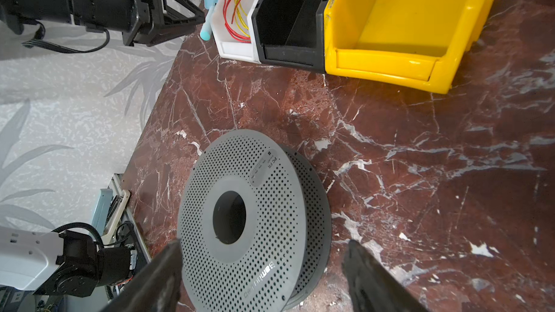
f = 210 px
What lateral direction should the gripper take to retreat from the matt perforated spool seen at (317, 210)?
left

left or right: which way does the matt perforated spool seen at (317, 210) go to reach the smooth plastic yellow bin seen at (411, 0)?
right

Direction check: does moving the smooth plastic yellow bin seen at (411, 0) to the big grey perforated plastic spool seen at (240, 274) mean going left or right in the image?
left

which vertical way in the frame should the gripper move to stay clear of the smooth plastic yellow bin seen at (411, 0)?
down

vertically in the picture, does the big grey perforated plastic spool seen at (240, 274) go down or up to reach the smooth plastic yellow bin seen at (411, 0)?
up

